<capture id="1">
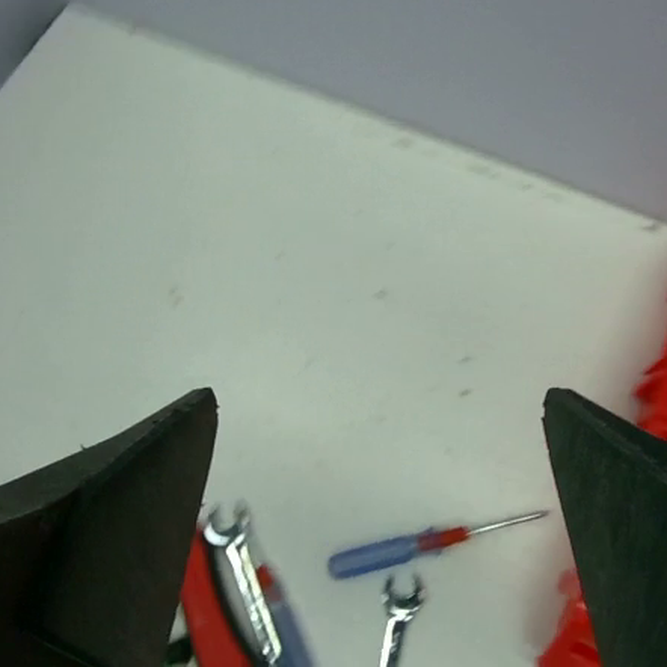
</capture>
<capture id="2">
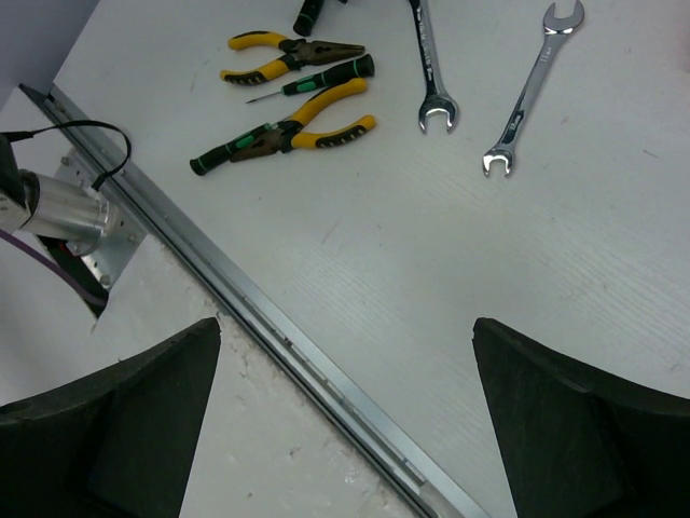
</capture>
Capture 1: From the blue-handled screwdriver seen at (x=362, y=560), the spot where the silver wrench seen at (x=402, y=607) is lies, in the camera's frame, 1.1 inches right, 1.3 inches down and 0.1 inches back.
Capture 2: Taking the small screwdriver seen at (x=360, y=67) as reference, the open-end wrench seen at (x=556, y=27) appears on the right side in the photo.
